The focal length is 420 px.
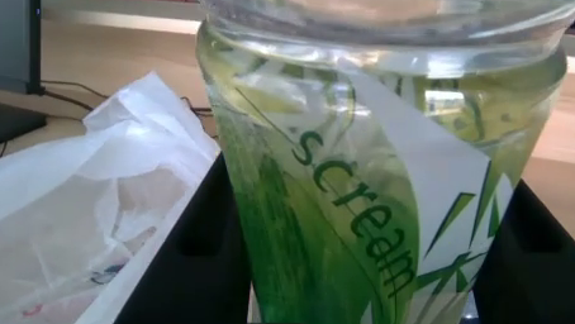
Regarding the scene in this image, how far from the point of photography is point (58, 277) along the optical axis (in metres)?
0.366

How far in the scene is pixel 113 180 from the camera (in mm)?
451

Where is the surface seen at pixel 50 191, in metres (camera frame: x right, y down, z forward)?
(-0.221, 0.027, 0.409)

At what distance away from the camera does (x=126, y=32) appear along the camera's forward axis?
0.688m

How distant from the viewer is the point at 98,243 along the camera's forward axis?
0.401m

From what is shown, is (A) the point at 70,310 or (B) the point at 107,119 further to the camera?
(B) the point at 107,119

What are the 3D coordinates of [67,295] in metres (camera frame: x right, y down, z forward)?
(-0.174, 0.106, 0.350)

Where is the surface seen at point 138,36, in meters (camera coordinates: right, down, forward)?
(-0.239, -0.204, 0.685)

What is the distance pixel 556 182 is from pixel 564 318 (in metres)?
0.538

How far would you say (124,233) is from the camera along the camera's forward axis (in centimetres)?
41.2

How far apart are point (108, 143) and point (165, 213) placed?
9.4cm

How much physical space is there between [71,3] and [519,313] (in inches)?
27.12

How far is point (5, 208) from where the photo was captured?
37.7 centimetres

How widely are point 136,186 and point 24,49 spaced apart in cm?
19.4

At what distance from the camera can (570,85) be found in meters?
0.497

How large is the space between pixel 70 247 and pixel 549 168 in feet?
1.889

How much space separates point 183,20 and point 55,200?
270 mm

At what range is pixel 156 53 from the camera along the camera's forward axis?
0.692m

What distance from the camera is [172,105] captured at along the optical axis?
1.305 feet
